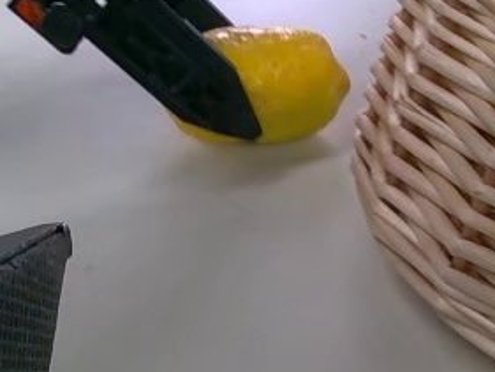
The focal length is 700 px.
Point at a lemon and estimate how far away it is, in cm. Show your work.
Pixel: (295, 80)
Edge pixels: (263, 29), (314, 133)
Size in pixels = √((314 - 263)² + (133 - 29)²) = 116 px
Real size ≈ 4.5 cm
Depth = focal length · real size / size in pixels = 700 · 4.5 / 116 = 27.2 cm
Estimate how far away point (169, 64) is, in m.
0.247
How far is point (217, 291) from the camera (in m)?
0.220
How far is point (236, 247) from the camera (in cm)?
23.4
